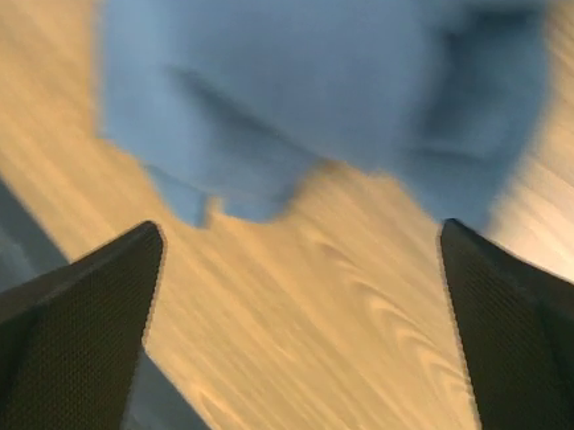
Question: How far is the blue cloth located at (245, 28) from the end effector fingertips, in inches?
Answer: 3.5in

